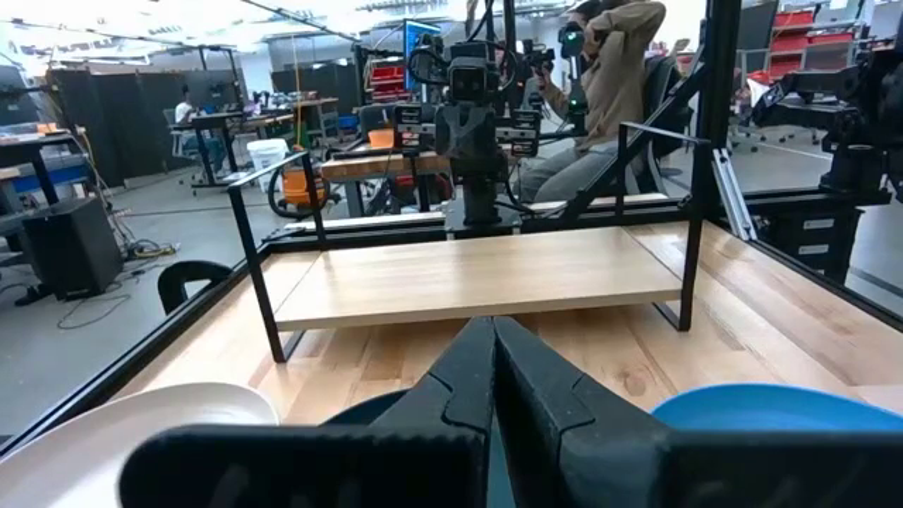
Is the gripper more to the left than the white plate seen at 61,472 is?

nope

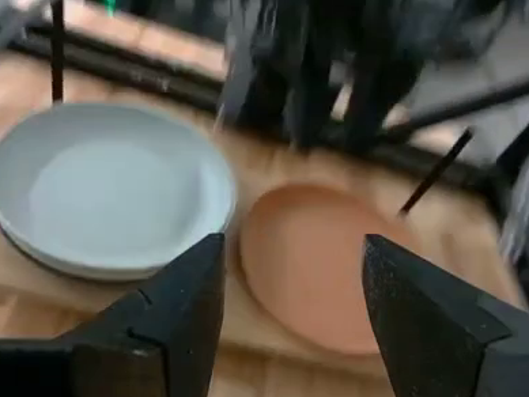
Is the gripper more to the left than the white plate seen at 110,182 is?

nope

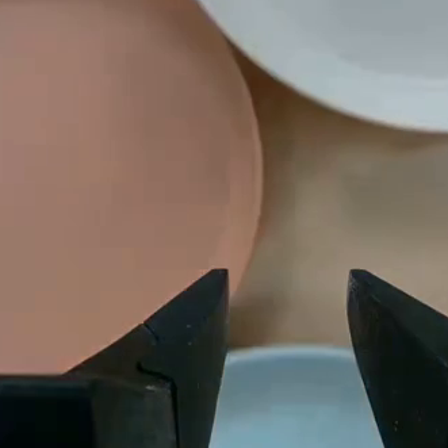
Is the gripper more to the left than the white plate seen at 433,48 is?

yep

